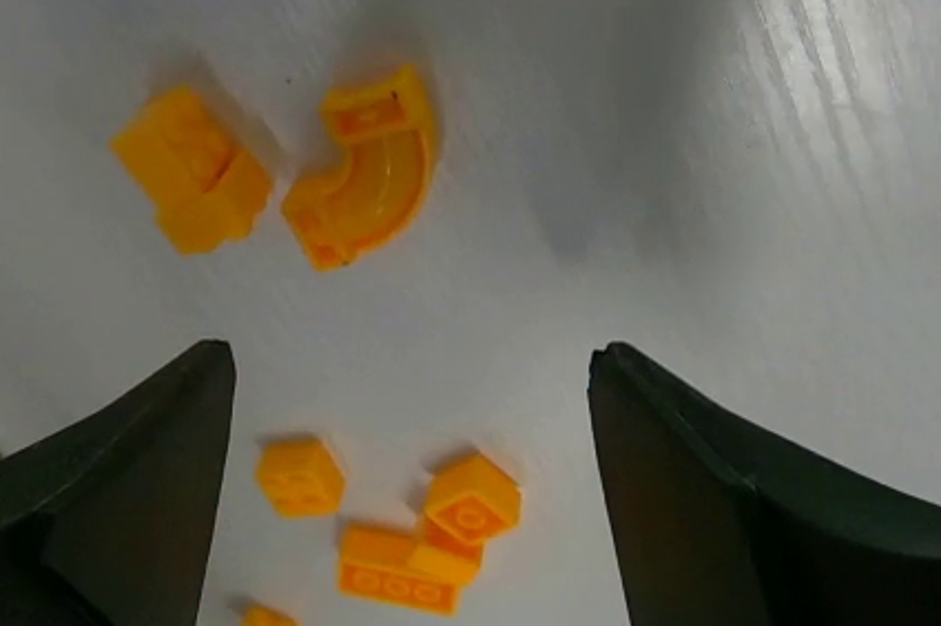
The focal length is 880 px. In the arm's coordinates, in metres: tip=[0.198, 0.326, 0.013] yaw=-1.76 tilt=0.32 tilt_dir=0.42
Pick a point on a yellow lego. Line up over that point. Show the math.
Yellow lego: pixel (300, 474)
Where the gripper would land: (435, 264)
Offset right in the image ≈ -0.030 m
Offset up in the image ≈ -0.061 m
Image right, in the arm's axes = (cos(yaw), sin(yaw)) = (cos(-1.76), sin(-1.76)) = (-0.188, -0.982)
Image up, in the arm's axes = (-sin(yaw), cos(yaw)) = (0.982, -0.188)
Move = offset right × image right + offset up × image up = -0.030 × (-0.188, -0.982) + (-0.061) × (0.982, -0.188) = (-0.054, 0.041) m
Goal = tip + move = (0.198, 0.326) + (-0.054, 0.041) = (0.144, 0.367) m
Distance to move = √((-0.054)² + 0.041²) = 0.068 m
Lined up before moving (within 0.02 m)? 0.068 ≥ 0.02, so no
